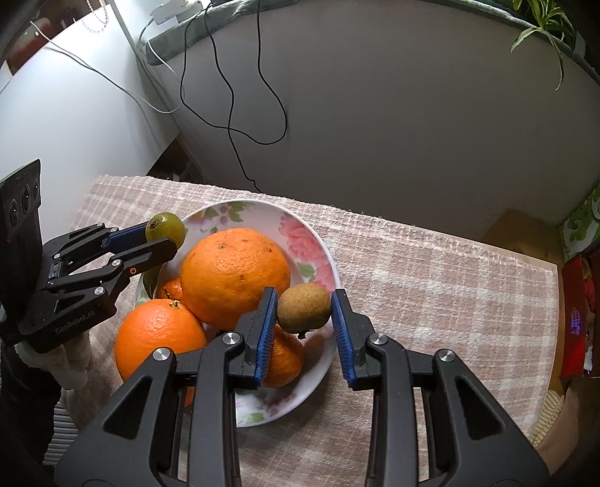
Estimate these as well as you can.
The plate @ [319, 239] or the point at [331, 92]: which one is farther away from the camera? The point at [331, 92].
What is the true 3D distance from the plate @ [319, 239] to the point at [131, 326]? About 133 millimeters.
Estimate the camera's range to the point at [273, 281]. About 131 millimeters.
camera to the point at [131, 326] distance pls About 95 millimeters.
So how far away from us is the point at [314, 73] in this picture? About 343 millimeters.
